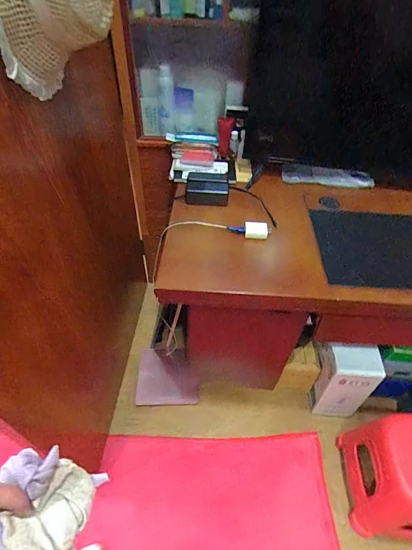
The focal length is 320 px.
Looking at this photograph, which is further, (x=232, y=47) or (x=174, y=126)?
(x=174, y=126)

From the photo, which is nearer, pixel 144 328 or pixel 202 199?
pixel 202 199

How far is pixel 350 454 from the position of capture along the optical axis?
3.413 ft

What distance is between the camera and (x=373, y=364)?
96.4cm

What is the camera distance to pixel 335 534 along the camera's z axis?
1.001m

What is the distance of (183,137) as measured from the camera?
108.5cm

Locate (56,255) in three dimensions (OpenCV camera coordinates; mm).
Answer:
(-333, -43, 710)

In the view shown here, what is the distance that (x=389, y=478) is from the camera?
37.12 inches

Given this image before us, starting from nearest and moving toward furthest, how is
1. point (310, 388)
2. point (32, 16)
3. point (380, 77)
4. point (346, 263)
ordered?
point (32, 16), point (380, 77), point (346, 263), point (310, 388)

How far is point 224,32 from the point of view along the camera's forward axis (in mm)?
886

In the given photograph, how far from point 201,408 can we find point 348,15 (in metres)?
1.302

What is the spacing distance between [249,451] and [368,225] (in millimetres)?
859

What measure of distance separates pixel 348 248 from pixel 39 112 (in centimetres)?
91.4

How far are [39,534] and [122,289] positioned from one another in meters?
1.050

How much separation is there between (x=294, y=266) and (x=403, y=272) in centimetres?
34.9

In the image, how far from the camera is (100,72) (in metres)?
0.703

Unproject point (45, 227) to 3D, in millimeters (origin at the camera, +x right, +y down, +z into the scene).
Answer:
(-341, -102, 679)

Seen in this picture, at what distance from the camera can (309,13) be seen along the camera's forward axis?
794 mm

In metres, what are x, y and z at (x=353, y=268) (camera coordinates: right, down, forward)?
(0.493, -0.022, 1.064)

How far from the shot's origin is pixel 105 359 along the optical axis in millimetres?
1228

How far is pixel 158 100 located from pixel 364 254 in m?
0.834

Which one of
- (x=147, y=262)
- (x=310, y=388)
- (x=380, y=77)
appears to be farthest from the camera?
(x=147, y=262)
